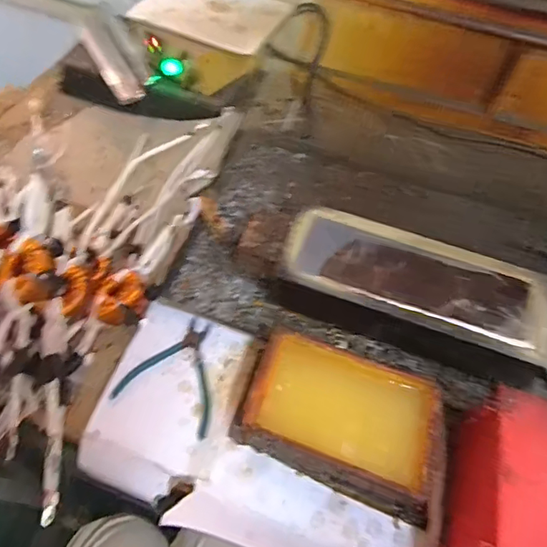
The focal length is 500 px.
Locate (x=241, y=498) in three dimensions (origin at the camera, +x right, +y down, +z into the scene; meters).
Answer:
(-0.036, 0.243, 0.564)

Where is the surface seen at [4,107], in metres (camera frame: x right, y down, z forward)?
(-0.532, -0.329, 0.925)

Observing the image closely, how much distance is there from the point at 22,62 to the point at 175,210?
97.7cm

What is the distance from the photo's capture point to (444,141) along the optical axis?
0.991 m

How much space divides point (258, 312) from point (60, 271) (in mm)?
269

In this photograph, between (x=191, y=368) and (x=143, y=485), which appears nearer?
(x=143, y=485)

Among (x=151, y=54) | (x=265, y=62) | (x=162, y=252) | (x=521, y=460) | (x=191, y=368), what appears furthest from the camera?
(x=265, y=62)

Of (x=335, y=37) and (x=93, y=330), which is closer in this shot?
(x=93, y=330)

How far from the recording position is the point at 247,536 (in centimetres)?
53.3

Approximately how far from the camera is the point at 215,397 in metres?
0.627

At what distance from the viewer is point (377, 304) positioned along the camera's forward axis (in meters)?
0.648

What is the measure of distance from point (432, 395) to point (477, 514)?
0.121 m

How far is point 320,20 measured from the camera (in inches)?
37.52

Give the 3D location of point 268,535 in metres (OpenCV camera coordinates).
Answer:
(-0.007, 0.270, 0.543)

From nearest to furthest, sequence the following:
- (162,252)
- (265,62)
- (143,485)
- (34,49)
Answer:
(143,485)
(162,252)
(265,62)
(34,49)

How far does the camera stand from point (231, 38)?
0.871 meters

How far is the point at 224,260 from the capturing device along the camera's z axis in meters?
0.750

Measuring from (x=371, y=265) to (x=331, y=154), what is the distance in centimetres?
32.6

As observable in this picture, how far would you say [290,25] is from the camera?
95.3 cm

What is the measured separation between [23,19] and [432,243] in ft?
4.130

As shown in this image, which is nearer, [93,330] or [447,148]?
[93,330]

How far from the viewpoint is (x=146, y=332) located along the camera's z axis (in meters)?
0.660

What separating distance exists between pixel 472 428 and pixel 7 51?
148.3 cm
